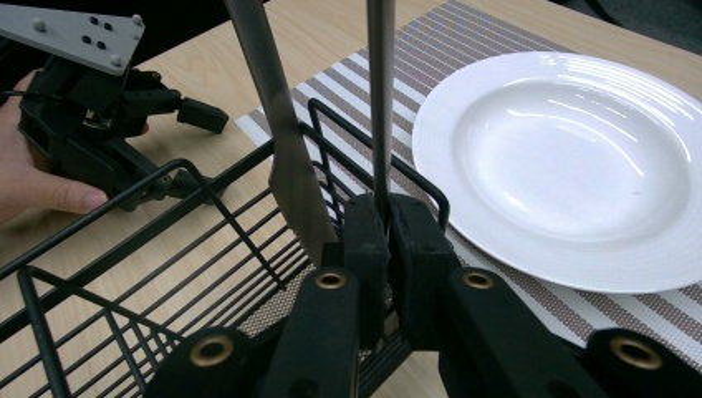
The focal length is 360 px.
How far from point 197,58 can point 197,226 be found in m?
0.23

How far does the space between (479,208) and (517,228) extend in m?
0.03

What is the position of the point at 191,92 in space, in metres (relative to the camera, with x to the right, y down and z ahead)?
(-0.168, -0.112, 0.377)

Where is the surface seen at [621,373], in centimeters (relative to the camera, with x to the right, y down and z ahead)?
(3.8, 2.4, 5.0)

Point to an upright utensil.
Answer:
(378, 100)

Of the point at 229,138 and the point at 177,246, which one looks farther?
the point at 229,138

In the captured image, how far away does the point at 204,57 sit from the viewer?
412 mm

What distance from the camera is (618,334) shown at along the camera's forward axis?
0.182 feet

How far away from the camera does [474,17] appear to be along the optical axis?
0.41 m

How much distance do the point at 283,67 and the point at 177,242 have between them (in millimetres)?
218

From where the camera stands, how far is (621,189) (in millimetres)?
252

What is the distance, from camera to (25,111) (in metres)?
0.22

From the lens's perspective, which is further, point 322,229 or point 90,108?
point 90,108

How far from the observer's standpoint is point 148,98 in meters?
0.28

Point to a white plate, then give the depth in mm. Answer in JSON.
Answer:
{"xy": [565, 158], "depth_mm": 272}

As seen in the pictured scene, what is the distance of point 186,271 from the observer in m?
0.26

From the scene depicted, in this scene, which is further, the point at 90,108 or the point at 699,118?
the point at 699,118

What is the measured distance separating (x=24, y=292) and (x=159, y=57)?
402mm

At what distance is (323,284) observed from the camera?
69mm
